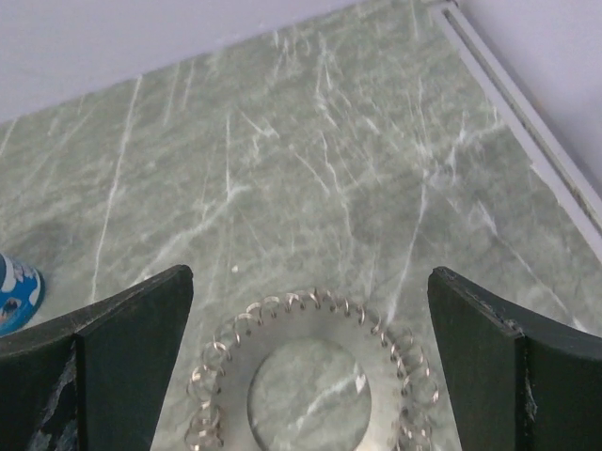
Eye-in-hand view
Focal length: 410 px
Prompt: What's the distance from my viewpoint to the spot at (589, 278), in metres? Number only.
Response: 0.282

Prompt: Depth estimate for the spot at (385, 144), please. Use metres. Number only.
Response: 0.368

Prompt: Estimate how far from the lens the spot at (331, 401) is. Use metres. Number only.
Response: 0.281

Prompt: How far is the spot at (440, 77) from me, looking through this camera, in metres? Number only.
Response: 0.390

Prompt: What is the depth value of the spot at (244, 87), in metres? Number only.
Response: 0.433

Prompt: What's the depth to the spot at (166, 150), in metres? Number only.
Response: 0.414

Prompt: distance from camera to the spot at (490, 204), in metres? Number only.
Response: 0.322

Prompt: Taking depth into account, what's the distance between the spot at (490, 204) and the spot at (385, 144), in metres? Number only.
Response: 0.106

